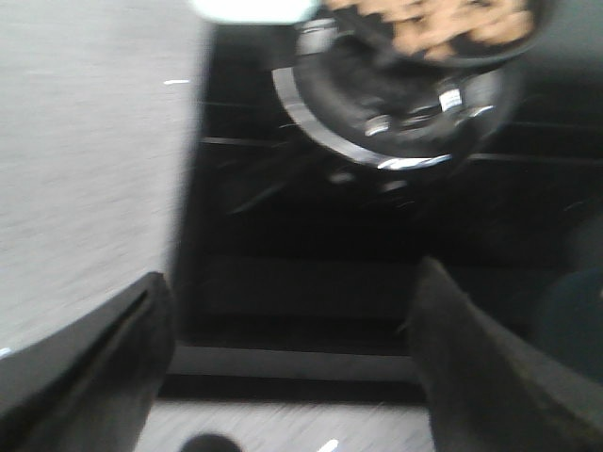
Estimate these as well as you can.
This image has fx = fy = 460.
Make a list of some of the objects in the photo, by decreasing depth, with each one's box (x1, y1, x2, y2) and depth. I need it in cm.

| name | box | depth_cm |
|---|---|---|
| black gas stove | [172, 15, 603, 381] | 32.3 |
| black frying pan | [333, 0, 558, 68] | 29.0 |

